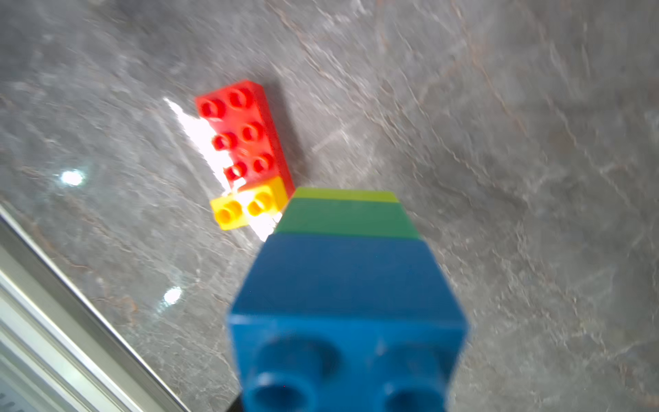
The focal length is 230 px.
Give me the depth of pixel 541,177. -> about 14.3 cm
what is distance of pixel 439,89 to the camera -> about 13.2 cm
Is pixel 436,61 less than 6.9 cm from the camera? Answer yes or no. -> no
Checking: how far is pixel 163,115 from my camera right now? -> about 14.2 cm
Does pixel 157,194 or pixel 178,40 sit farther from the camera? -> pixel 157,194
